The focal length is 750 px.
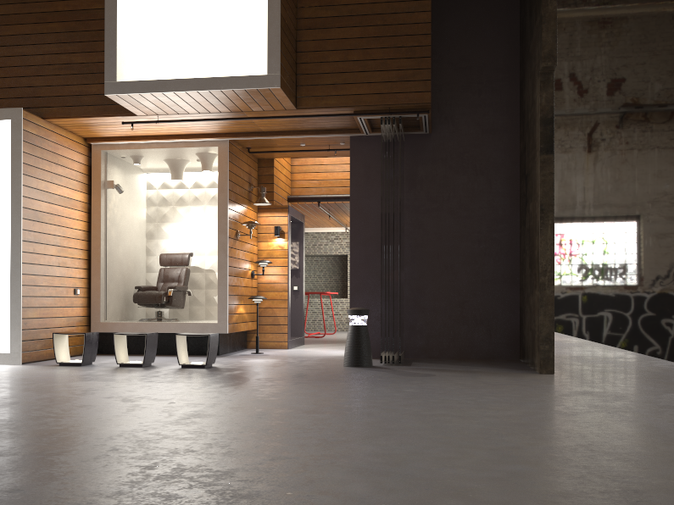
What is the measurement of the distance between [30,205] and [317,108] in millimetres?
3696

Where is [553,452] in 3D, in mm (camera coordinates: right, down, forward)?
(1087, 1008, 3744)

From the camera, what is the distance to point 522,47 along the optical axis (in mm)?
9823

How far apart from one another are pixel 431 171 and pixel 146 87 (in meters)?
3.92

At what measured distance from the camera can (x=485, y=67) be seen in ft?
33.6

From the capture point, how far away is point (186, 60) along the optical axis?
10147mm

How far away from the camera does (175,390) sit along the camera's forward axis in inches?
250

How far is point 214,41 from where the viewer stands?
33.2ft

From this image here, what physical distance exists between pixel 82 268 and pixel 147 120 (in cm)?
238

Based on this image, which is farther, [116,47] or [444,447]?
[116,47]

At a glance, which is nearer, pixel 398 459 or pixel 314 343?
pixel 398 459

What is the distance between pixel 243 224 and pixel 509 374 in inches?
185

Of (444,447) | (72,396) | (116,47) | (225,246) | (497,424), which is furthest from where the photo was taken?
(225,246)

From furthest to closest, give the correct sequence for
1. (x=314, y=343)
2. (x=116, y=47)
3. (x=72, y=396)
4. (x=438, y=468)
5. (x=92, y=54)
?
1. (x=314, y=343)
2. (x=92, y=54)
3. (x=116, y=47)
4. (x=72, y=396)
5. (x=438, y=468)

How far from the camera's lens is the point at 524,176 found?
952 centimetres

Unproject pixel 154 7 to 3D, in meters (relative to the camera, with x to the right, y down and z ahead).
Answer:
(-2.30, -3.08, 9.61)

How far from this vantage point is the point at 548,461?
11.6 ft

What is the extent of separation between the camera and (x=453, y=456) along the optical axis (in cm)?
364

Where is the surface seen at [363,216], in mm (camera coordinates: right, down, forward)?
(357, -487, 10310)

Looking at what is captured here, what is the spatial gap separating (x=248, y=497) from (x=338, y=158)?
431 inches

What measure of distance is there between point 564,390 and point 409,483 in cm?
378

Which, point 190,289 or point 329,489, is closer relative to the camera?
point 329,489

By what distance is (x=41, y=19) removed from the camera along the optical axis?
962 centimetres
